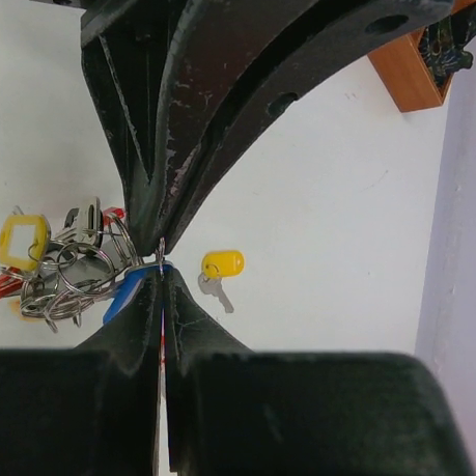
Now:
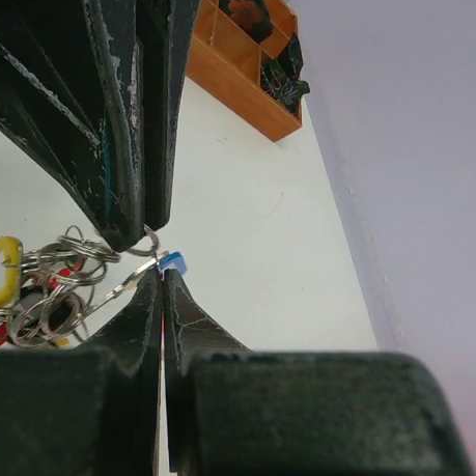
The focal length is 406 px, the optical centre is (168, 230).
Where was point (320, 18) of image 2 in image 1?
out of view
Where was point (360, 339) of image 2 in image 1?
[401, 337]
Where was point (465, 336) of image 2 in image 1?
out of view
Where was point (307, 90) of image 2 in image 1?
[468, 65]
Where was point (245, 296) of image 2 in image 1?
[313, 264]
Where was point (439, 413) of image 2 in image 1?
on the gripper
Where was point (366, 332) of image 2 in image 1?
[410, 332]
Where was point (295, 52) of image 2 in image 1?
out of view
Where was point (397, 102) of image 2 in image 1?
out of view
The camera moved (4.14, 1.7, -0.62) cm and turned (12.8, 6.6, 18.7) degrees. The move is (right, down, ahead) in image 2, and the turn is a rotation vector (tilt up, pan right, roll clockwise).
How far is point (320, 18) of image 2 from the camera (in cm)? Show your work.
Same point in image 1: out of view, so can't triangulate
Depth by eye ~ 71.8 cm
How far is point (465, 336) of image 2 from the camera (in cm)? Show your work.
Same point in image 1: out of view, so can't triangulate
Depth by eye ~ 52.4 cm
